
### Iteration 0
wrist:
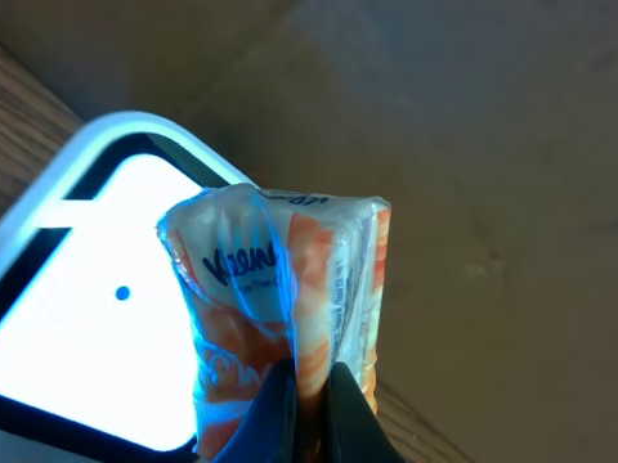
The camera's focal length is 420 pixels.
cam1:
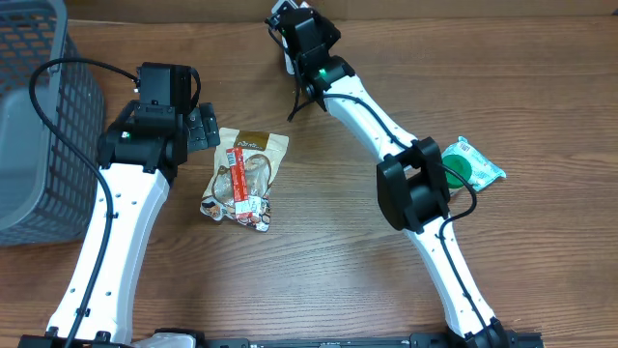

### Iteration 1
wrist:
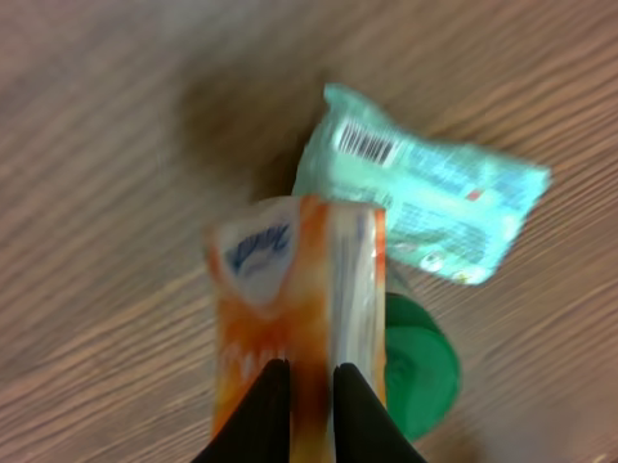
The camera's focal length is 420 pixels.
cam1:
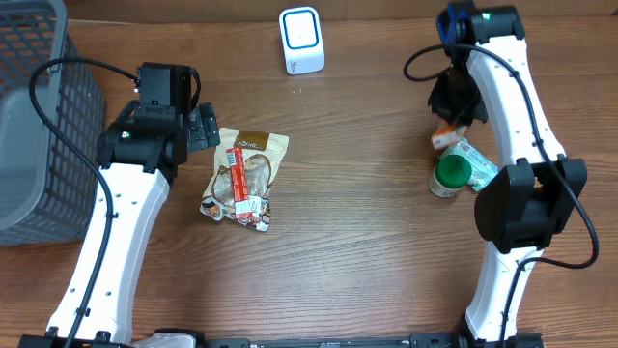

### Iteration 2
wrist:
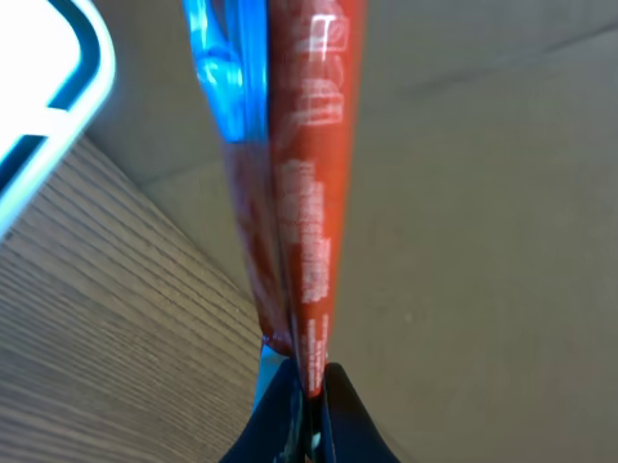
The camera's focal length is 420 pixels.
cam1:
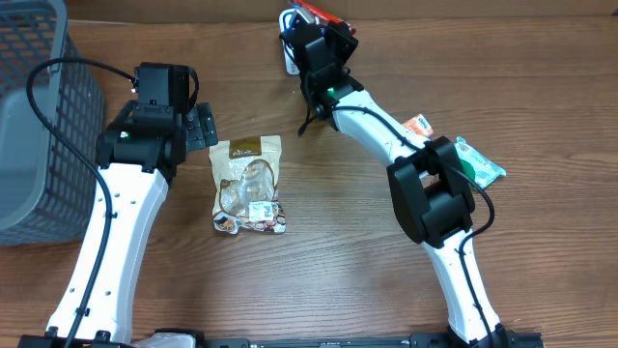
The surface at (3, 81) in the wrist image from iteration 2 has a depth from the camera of 11.7 cm.
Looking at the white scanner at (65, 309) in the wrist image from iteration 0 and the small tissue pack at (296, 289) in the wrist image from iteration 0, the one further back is the white scanner.
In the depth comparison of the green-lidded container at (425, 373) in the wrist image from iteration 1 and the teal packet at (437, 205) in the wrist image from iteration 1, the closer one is the green-lidded container.
